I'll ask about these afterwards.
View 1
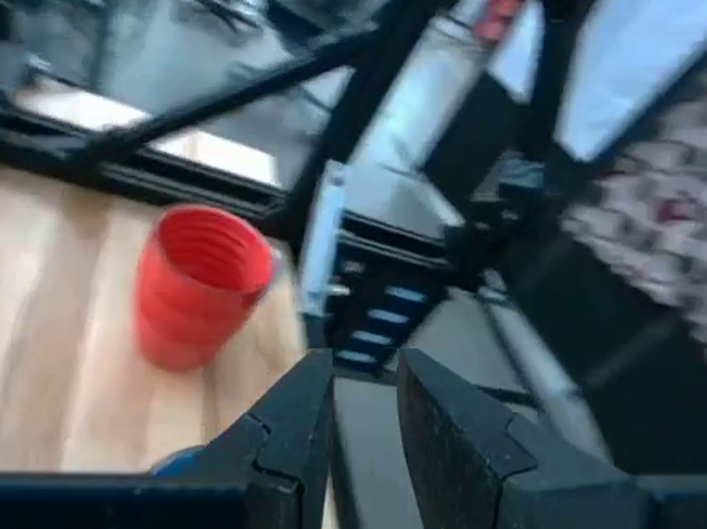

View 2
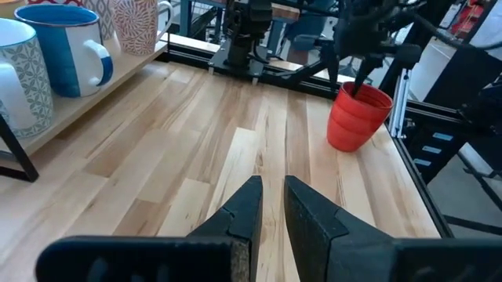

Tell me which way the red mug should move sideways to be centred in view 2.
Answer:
left
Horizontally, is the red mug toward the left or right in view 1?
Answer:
left
